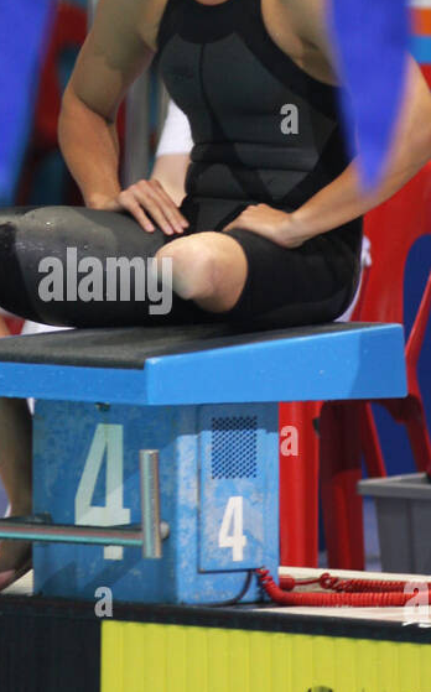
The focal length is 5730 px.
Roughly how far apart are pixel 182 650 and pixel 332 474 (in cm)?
318

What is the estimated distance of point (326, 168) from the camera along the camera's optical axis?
27.7ft

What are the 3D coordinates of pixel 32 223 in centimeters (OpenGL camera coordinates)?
(-27, 18, -840)

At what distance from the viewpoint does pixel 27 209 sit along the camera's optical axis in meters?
8.57

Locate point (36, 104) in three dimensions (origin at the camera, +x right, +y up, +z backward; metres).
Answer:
(-0.54, 0.73, -17.40)

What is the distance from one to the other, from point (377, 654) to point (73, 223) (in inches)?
34.9

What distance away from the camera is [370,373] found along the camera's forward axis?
8.47 m

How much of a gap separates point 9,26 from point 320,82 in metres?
7.48

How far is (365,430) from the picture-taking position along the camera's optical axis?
1160 cm

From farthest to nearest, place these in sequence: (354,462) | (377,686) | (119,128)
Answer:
(119,128) → (354,462) → (377,686)

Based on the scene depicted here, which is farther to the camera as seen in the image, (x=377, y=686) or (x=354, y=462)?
(x=354, y=462)

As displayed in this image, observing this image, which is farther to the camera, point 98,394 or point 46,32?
point 46,32

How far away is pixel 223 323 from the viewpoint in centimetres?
849

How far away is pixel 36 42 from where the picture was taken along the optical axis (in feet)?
55.0

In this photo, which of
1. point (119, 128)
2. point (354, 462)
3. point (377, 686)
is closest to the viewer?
point (377, 686)

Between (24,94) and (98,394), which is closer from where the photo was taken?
(98,394)

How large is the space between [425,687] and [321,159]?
0.93 meters

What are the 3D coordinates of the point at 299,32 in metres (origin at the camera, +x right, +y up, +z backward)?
(0.12, 0.46, -8.36)

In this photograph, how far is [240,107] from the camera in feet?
27.7

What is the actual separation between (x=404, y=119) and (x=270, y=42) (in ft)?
0.85

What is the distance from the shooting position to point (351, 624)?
26.2ft

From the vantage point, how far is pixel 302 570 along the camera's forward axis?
9.14 m

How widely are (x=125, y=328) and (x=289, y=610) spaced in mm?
608
